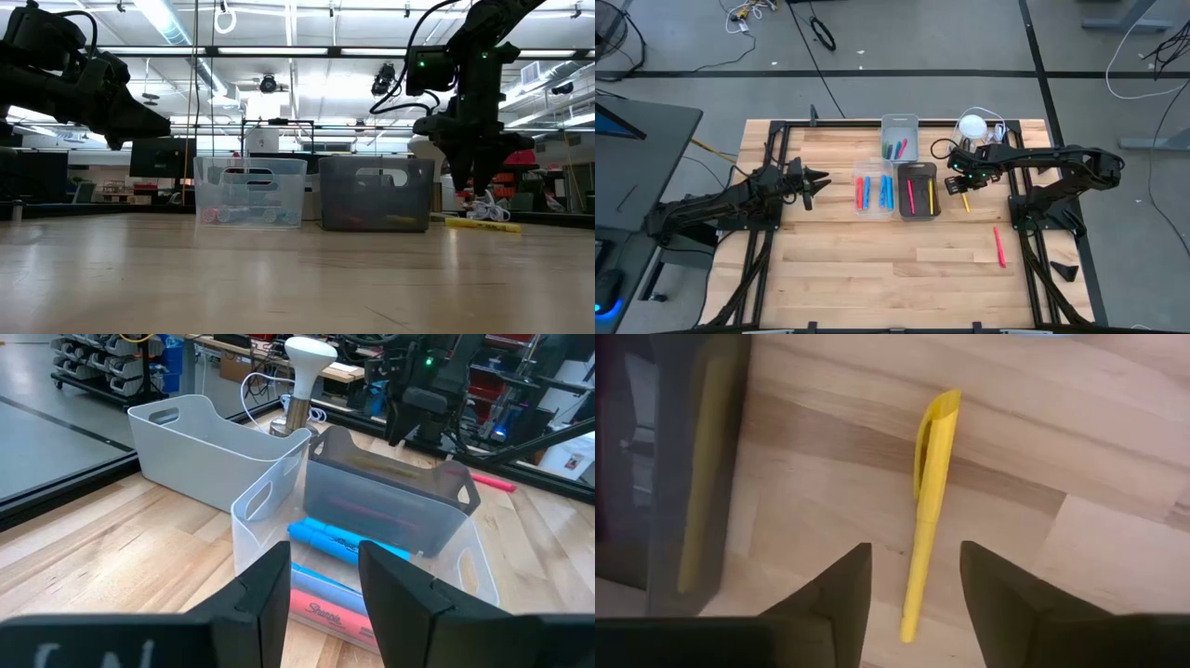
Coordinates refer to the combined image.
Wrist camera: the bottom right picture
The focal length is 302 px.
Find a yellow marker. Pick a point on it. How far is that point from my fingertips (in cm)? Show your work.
Where the fingertips would meet: at (918, 554), depth: about 10.9 cm
Yellow marker: at (930, 510), depth: about 15.1 cm
Ahead = object depth - fingertip depth = 15.1 - 10.9 = 4.2 cm
Right of the fingertips: about 1.0 cm
Down from the fingertips: about -1.5 cm
Straight-line distance = sqrt(ahead^2 + right^2 + down^2) = sqrt(4.2^2 + 1.0^2 + (-1.5)^2) = 4.6 cm
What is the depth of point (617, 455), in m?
0.168
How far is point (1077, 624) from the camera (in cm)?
5.0
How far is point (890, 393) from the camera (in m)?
0.150
